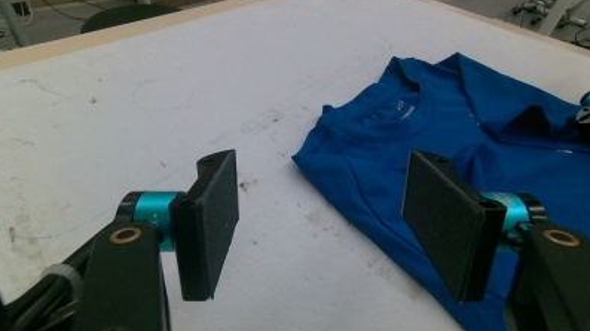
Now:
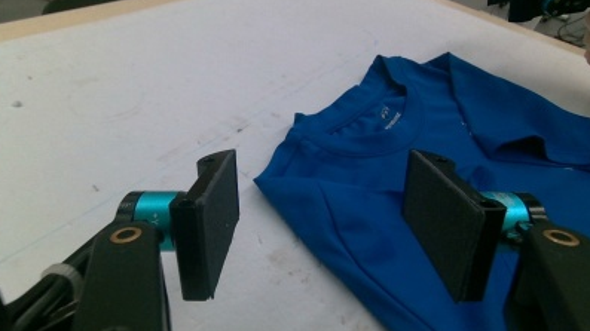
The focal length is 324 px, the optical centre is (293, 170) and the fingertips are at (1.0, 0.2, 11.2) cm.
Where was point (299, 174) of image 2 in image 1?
[329, 153]
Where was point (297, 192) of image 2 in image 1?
[329, 165]
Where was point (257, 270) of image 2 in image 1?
[298, 227]
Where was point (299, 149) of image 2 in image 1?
[328, 133]
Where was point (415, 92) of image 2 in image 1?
[427, 89]
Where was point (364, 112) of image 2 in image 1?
[382, 105]
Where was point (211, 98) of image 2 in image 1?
[250, 95]
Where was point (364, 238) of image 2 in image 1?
[386, 201]
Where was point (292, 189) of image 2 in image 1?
[324, 163]
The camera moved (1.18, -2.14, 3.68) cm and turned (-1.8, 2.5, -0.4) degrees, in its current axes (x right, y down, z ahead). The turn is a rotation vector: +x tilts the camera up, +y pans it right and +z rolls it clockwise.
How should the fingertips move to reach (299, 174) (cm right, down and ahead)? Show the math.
In image 1: (329, 153)
Lens distortion: small
Corrected for the turn = (329, 153) rotated by (1.8, -2.5, 0.4) degrees = (315, 143)
Parallax in y = 143 - 174 = -31 px
Pixels from centre = 143 - 170 = -27 px
Depth = (focal length * move down - pixels from centre * move ahead) / parallax = (324 * (-2.14) - (-27) * 3.68) / (-31) = (-693.36 - (-99.36)) / (-31) = -594 / (-31) = 19.2 cm
Right of the camera = (x - centre x) * depth / focal length = (299 - 293) * 19.2 / 324 = 0.4 cm
Down from the camera = (y - centre y) * depth / focal length = (174 - 170) * 19.2 / 324 = 0.2 cm
Offset = (right, down, depth) - fingertips = (0.4, 0.2, 19.2) - (1.0, 0.2, 11.2) = (-0.6, 0.0, 8.0) cm
Between the fingers? no
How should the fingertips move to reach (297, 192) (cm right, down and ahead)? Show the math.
In image 1: (329, 165)
Lens distortion: small
Corrected for the turn = (329, 165) rotated by (1.8, -2.5, 0.4) degrees = (315, 155)
Parallax in y = 155 - 192 = -37 px
Pixels from centre = 155 - 170 = -15 px
Depth = (focal length * move down - pixels from centre * move ahead) / parallax = (324 * (-2.14) - (-15) * 3.68) / (-37) = (-693.36 - (-55.2)) / (-37) = -638.16 / (-37) = 17.2 cm
Right of the camera = (x - centre x) * depth / focal length = (297 - 293) * 17.2 / 324 = 0.2 cm
Down from the camera = (y - centre y) * depth / focal length = (192 - 170) * 17.2 / 324 = 1.2 cm
Offset = (right, down, depth) - fingertips = (0.2, 1.2, 17.2) - (1.0, 0.2, 11.2) = (-0.8, 1.0, 6.0) cm
Between the fingers? no
